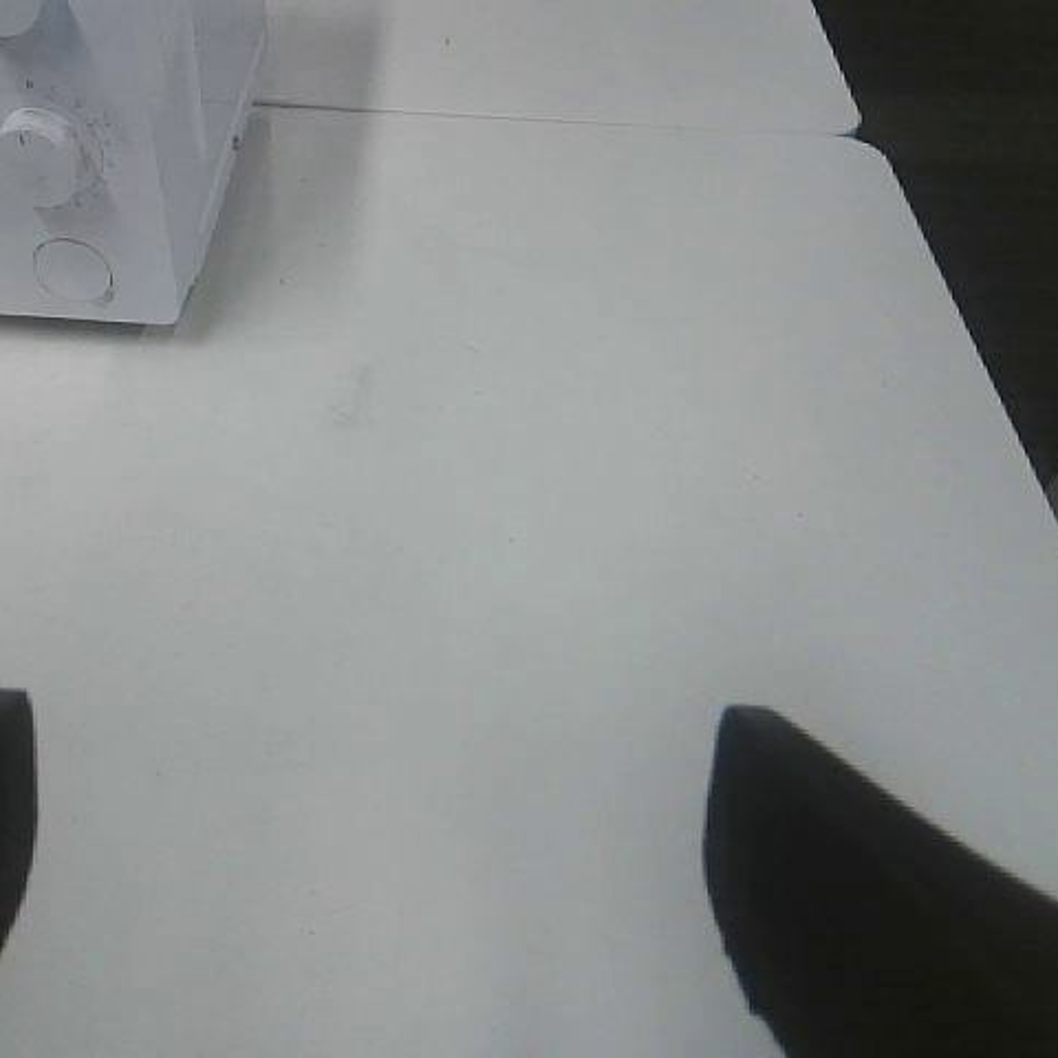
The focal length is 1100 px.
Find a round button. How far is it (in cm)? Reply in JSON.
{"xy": [73, 274], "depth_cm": 50.9}
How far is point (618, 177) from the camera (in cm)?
64.7
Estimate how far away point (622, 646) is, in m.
0.421
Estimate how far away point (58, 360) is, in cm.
53.1
